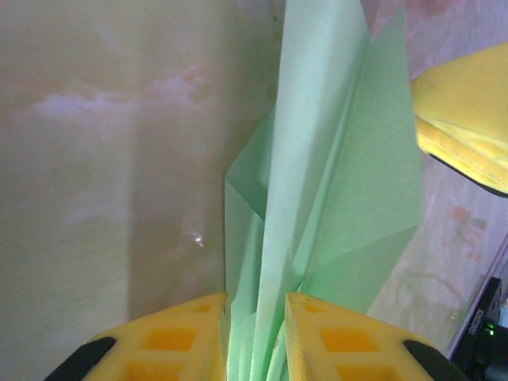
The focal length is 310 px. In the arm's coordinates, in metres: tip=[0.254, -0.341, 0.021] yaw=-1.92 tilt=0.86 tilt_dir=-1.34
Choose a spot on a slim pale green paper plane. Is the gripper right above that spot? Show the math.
Slim pale green paper plane: at (323, 186)
Going straight down, the gripper lands at: (257, 287)
Offset right in the picture ≈ 0.030 m
Offset up in the picture ≈ 0.030 m
Picture right, in the arm's axes = (cos(yaw), sin(yaw)) = (cos(-1.92), sin(-1.92)) = (-0.342, -0.940)
Picture up, in the arm's axes = (-sin(yaw), cos(yaw)) = (0.940, -0.342)
Move = offset right · picture right + offset up · picture up = 0.030 · (-0.342, -0.940) + 0.030 · (0.940, -0.342) = (0.018, -0.038) m
New position = tip + move = (0.254, -0.341) + (0.018, -0.038) = (0.272, -0.379) m
Distance to move = √(0.018² + (-0.038)²) = 0.042 m
Lined up (within 0.02 m)? 0.042 ≥ 0.02, so no
